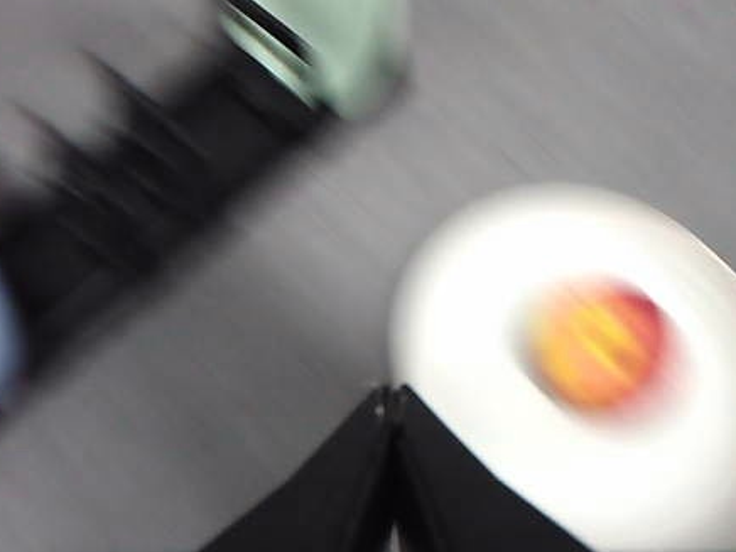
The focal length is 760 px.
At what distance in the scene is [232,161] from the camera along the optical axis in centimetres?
54.3

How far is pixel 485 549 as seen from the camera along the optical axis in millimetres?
79

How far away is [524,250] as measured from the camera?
47.0cm

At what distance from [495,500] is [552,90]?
487mm

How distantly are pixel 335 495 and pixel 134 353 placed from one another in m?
0.424

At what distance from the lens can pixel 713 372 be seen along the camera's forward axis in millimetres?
420

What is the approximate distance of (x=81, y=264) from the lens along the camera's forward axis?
523 millimetres

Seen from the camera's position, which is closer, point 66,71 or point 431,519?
point 431,519

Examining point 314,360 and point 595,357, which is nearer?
point 595,357

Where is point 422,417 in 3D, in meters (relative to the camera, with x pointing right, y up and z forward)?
(0.008, -0.021, 0.116)

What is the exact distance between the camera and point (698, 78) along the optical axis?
0.522 metres

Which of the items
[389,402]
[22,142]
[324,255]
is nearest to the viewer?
[389,402]

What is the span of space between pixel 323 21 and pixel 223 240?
6.42 inches

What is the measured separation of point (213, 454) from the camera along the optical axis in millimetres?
451

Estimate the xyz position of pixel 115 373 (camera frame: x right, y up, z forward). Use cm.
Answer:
(-15.7, -6.1, 48.6)

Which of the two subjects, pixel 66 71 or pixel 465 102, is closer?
pixel 465 102

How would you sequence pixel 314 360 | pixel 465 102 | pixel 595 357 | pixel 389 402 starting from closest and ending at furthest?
1. pixel 389 402
2. pixel 595 357
3. pixel 314 360
4. pixel 465 102

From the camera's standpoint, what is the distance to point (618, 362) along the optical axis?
40.3 centimetres

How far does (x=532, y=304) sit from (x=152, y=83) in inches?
13.46

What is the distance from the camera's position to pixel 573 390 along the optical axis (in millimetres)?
421

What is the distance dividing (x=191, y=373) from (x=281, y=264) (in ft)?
0.294

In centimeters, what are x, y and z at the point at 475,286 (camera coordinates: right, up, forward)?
(6.5, -0.6, 46.4)

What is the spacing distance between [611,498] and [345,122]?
31.0 centimetres
